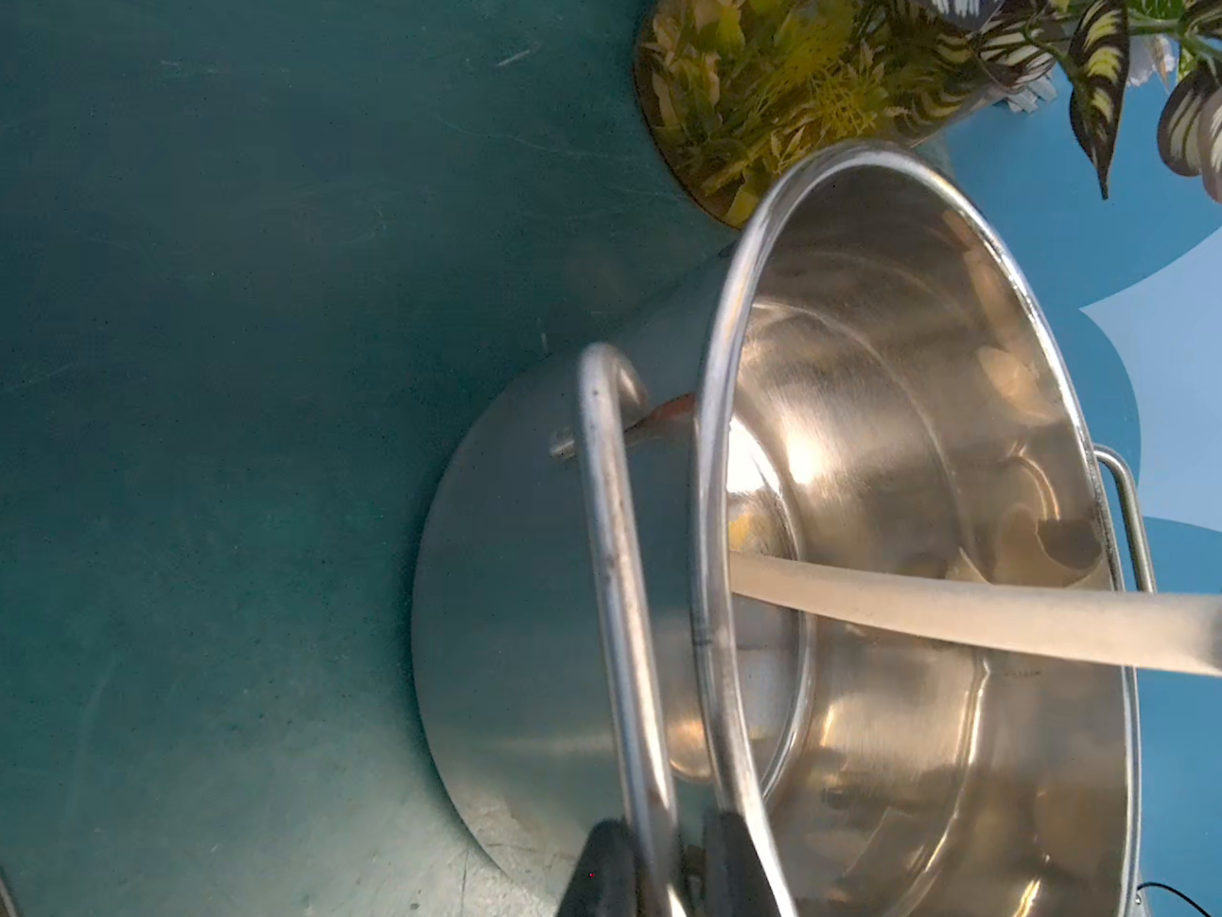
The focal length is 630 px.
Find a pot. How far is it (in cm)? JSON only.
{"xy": [864, 430], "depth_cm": 30.9}
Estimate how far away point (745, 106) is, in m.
0.335
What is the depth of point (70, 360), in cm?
18.4
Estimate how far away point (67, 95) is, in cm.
19.4
